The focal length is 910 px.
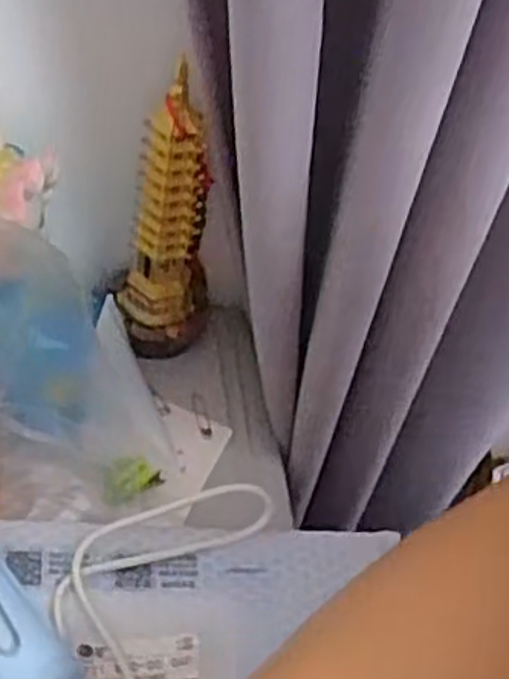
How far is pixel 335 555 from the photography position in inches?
22.57

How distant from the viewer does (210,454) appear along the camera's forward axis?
660 mm

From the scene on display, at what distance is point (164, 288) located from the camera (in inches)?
26.68

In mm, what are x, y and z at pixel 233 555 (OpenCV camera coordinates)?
(-13, 135, 557)

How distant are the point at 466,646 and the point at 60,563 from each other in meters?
0.278

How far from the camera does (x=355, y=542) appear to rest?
58.7 centimetres

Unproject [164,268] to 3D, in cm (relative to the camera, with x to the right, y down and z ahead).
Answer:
(-6.7, -4.9, 66.6)

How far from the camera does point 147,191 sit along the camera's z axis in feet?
2.033

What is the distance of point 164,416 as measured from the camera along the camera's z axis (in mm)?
669

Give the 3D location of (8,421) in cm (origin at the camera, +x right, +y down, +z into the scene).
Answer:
(-16.0, 5.3, 57.3)

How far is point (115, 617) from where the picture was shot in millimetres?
518

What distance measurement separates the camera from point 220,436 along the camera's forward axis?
2.200ft

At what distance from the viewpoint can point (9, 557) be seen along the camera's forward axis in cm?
52.0
